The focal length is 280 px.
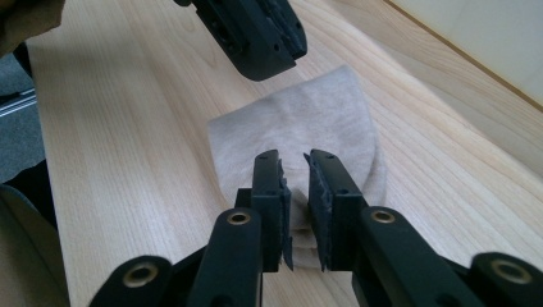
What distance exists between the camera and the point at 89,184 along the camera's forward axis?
0.541 feet

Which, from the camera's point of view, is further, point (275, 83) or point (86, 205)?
point (275, 83)

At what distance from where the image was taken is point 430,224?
0.461 feet

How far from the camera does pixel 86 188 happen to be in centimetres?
16.4

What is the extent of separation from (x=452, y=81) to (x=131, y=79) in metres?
0.227

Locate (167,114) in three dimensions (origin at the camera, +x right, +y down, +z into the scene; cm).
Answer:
(-7.0, -2.6, 18.8)

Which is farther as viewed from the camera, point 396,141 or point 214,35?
point 396,141

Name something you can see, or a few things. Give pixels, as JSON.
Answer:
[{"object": "cloth", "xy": [307, 120]}]

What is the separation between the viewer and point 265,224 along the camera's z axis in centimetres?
6.7

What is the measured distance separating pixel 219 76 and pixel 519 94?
0.198 m

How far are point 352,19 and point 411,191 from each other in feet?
0.488

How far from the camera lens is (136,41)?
9.00 inches

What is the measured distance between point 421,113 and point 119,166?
0.191 meters

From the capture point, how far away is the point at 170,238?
0.146m

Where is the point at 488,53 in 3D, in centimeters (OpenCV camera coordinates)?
(14.1, -6.5, 18.0)

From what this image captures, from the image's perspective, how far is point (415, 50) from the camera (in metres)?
0.203

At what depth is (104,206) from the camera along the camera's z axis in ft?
0.516

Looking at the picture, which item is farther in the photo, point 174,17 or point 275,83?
point 174,17
